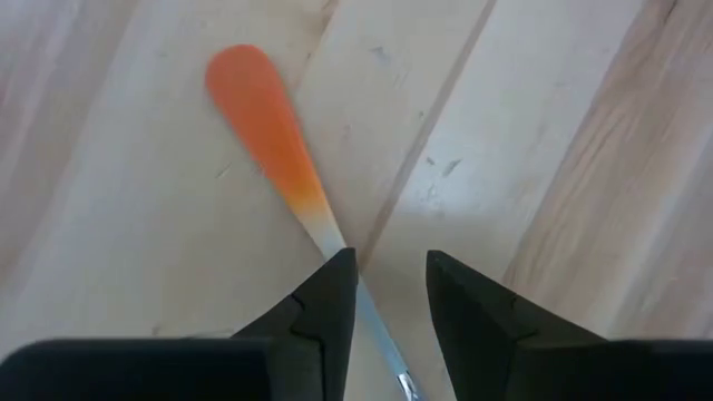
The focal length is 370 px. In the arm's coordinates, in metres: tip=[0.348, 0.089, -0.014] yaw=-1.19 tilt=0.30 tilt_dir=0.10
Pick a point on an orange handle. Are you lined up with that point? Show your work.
Orange handle: pixel (262, 123)
Going straight down, the gripper lands at: (392, 264)
Error right in the image: about -0.037 m
Error up in the image: about 0.041 m
Image right, in the arm's axes = (cos(yaw), sin(yaw)) = (cos(-1.19), sin(-1.19)) = (0.372, -0.928)
Image up, in the arm's axes = (-sin(yaw), cos(yaw)) = (0.928, 0.372)
Move = error right * image right + error up * image up = -0.037 * (0.372, -0.928) + 0.041 * (0.928, 0.372) = (0.024, 0.050) m
Target = tip + move = (0.348, 0.089) + (0.024, 0.050) = (0.372, 0.139) m
Length of the move = sqrt(0.024^2 + 0.050^2) = 0.055 m
Lined up (within 0.02 m)? 0.055 >= 0.02, so no
